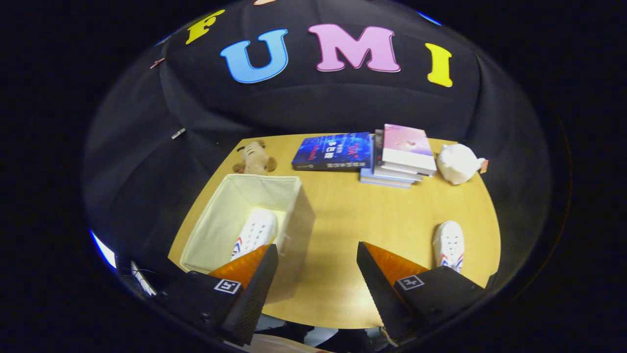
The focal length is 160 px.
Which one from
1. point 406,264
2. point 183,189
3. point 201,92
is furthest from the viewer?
point 183,189

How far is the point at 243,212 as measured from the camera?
413 mm

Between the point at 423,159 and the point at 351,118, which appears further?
the point at 351,118

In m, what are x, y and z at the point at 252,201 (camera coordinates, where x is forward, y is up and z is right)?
(0.427, -0.059, -0.184)

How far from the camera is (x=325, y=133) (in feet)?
2.535

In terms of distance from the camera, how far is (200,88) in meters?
0.580

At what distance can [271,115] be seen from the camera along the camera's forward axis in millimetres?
736

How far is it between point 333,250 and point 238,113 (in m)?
0.886

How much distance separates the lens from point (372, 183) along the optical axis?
18.72 inches

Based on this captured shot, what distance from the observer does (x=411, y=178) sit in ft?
1.363

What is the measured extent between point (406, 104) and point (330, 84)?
14.25 inches

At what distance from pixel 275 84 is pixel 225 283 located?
795 mm

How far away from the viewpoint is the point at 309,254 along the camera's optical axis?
353 millimetres

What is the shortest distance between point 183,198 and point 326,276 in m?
1.076

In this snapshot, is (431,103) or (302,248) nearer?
(302,248)

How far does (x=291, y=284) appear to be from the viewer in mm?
274

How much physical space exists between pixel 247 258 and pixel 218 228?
0.291 m

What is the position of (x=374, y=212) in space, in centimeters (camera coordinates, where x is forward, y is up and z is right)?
(40.5, -9.1, 15.3)

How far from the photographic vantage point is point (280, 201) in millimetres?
391

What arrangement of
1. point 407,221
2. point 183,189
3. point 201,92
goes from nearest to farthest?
point 407,221 < point 201,92 < point 183,189

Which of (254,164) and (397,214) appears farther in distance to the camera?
(254,164)

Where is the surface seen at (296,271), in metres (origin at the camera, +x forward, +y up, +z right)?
(0.295, -0.219, -0.045)

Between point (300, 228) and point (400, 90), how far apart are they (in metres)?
0.730
